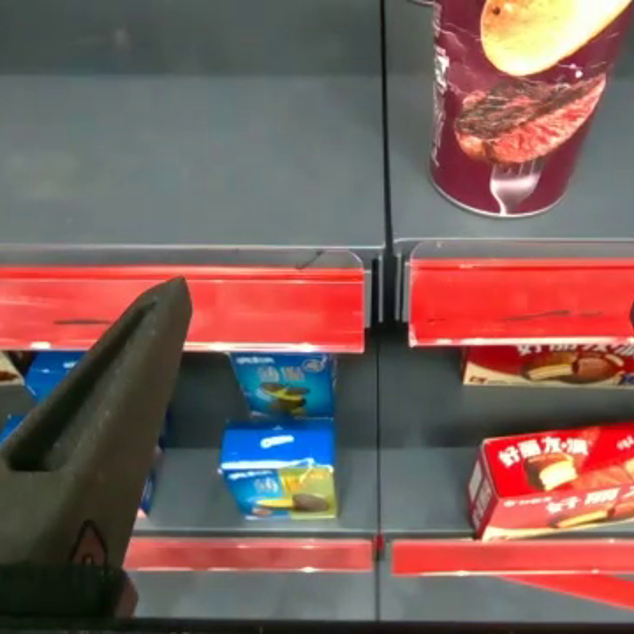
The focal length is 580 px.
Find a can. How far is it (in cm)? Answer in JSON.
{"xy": [527, 51], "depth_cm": 19.4}
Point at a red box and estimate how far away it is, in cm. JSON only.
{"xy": [559, 481], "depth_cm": 47.4}
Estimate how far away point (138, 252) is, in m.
0.25
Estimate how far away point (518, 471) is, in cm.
48.1
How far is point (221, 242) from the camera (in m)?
0.25
